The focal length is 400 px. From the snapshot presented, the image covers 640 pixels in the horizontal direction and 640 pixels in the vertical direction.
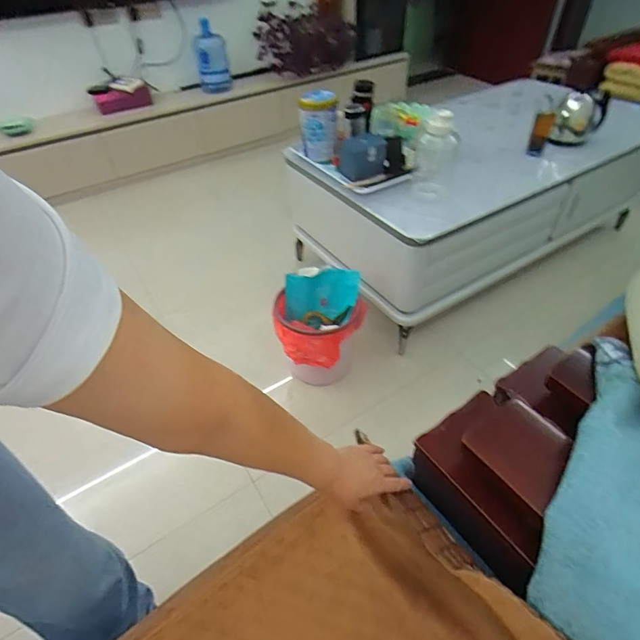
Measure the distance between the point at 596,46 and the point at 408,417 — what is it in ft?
7.057

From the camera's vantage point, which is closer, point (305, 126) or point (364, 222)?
point (364, 222)

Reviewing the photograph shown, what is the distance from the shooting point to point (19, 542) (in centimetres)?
50.6

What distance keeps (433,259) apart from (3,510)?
110.6 cm

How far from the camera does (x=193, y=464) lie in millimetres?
1173

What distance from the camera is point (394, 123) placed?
1.901 meters

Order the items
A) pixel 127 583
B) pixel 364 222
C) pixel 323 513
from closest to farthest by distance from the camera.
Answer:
1. pixel 323 513
2. pixel 127 583
3. pixel 364 222

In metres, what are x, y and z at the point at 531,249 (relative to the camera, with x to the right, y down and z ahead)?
(0.839, -0.281, 1.605)

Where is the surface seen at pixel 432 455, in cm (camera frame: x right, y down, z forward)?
(17.4, 20.9, 62.3)

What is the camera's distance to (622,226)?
221.4 centimetres

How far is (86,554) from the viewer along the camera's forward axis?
1.882ft

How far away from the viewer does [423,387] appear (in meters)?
1.457

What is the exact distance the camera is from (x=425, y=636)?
0.545 m

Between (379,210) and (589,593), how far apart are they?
1137mm

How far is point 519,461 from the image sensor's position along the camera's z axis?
1.804ft

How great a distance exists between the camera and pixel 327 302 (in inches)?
54.72

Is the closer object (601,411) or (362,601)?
(601,411)

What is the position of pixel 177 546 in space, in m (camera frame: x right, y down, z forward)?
(-0.375, 0.598, 1.065)

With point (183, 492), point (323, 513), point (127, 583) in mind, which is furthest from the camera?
point (183, 492)

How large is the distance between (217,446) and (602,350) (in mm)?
588

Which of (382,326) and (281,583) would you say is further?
(382,326)

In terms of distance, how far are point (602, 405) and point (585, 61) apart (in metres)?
2.500

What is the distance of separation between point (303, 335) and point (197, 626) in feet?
2.555
